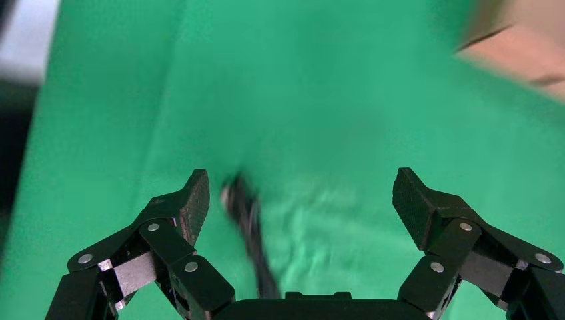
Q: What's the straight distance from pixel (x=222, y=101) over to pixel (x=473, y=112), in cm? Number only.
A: 24.7
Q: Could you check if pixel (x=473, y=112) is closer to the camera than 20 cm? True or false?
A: False
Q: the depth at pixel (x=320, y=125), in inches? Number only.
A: 10.6
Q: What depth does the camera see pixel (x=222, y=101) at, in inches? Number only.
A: 10.0
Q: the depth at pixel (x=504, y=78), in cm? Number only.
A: 29.2
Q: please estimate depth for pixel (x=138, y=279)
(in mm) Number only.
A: 96
